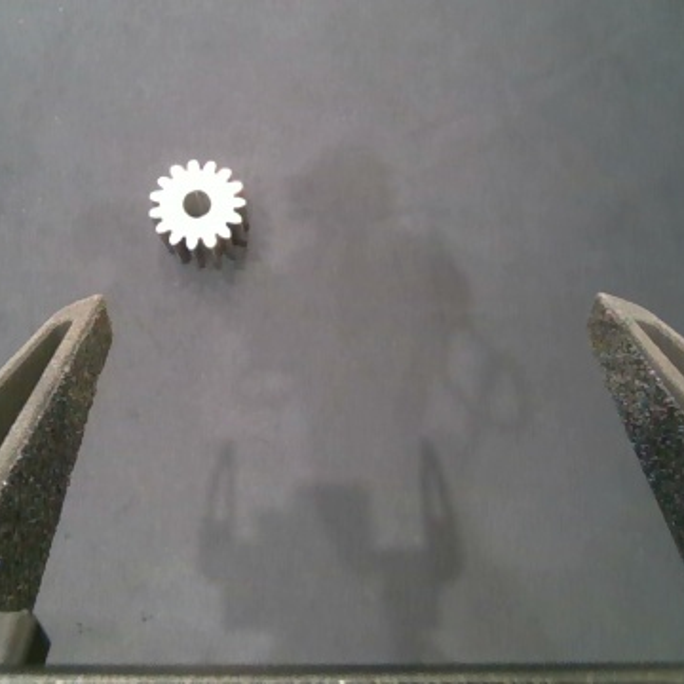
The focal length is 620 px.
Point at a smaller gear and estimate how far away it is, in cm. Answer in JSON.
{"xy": [196, 211], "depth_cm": 34.1}
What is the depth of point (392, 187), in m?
0.361
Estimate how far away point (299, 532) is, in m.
0.322
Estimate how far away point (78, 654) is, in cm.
31.1
